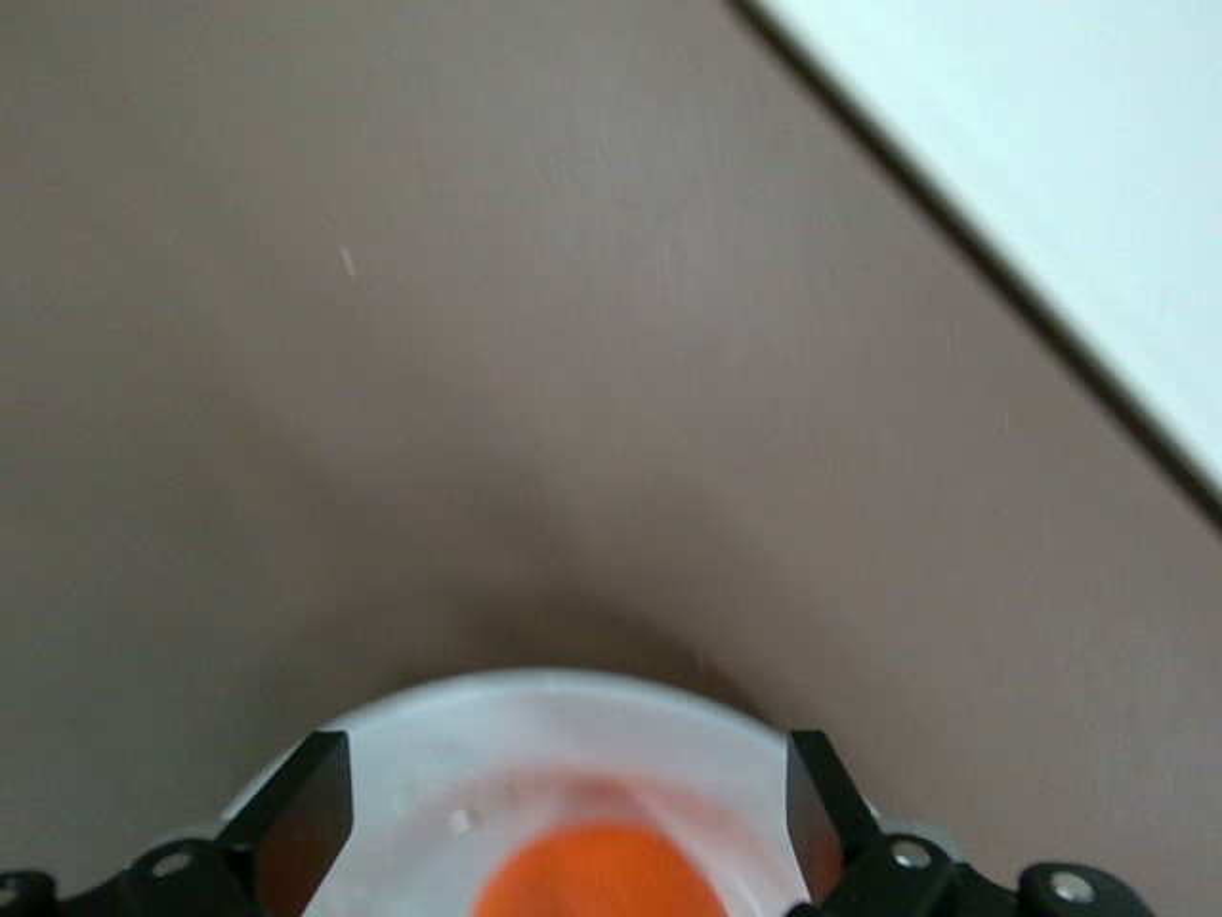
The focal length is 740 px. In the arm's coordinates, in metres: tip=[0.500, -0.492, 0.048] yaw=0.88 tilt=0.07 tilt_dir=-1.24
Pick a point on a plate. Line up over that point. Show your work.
Plate: at (552, 736)
Going straight down, the gripper lands at: (589, 644)
Offset right in the picture ≈ -0.010 m
Offset up in the picture ≈ -0.021 m
Picture right, in the arm's axes = (cos(yaw), sin(yaw)) = (cos(0.88), sin(0.88)) = (0.637, 0.771)
Picture up, in the arm's axes = (-sin(yaw), cos(yaw)) = (-0.771, 0.637)
Move = offset right * picture right + offset up * picture up = -0.010 * (0.637, 0.771) + (-0.021) * (-0.771, 0.637) = (0.010, -0.021) m
New position = tip + move = (0.500, -0.492) + (0.010, -0.021) = (0.510, -0.513) m
Distance to move = sqrt(0.010^2 + (-0.021)^2) = 0.023 m
Lined up already (within 0.02 m)? 0.023 >= 0.02, so no
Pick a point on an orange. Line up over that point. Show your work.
Orange: at (592, 875)
Going straight down, the gripper lands at: (589, 644)
Offset right in the picture ≈ 0.000 m
Offset up in the picture ≈ -0.069 m
Picture right, in the arm's axes = (cos(yaw), sin(yaw)) = (cos(0.88), sin(0.88)) = (0.637, 0.771)
Picture up, in the arm's axes = (-sin(yaw), cos(yaw)) = (-0.771, 0.637)
Move = offset right * picture right + offset up * picture up = 0.000 * (0.637, 0.771) + (-0.069) * (-0.771, 0.637) = (0.053, -0.044) m
New position = tip + move = (0.500, -0.492) + (0.053, -0.044) = (0.553, -0.536) m
Distance to move = sqrt(0.053^2 + (-0.044)^2) = 0.069 m
Lined up already (within 0.02 m)? 0.069 >= 0.02, so no
